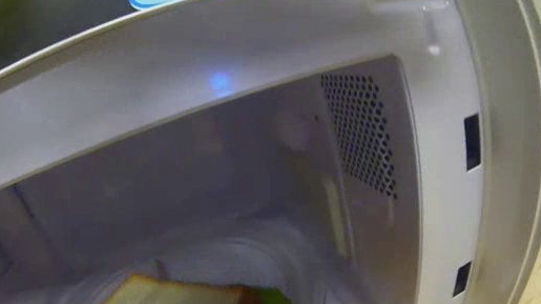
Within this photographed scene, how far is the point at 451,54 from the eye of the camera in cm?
9.9

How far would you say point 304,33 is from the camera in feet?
0.275

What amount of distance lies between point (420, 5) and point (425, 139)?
50mm

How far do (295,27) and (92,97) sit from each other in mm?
55

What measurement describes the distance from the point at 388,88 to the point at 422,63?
1.7cm

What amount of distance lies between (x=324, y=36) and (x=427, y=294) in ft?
0.428

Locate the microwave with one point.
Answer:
[528,119]

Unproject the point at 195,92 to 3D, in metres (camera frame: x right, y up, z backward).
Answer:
(-0.018, 0.017, -0.080)

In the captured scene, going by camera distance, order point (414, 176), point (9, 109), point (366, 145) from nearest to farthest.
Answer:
point (9, 109)
point (414, 176)
point (366, 145)

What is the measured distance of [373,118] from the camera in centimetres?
12.7

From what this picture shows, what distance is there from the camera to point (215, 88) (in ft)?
0.267

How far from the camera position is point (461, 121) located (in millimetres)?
107

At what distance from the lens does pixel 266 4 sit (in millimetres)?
79

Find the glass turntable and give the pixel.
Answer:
(234, 256)

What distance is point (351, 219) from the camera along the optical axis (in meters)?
0.180

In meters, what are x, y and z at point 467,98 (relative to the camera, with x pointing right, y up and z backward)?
(0.072, 0.023, -0.105)

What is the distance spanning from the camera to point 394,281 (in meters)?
0.148

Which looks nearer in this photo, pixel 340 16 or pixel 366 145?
pixel 340 16

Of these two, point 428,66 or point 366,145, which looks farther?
point 366,145
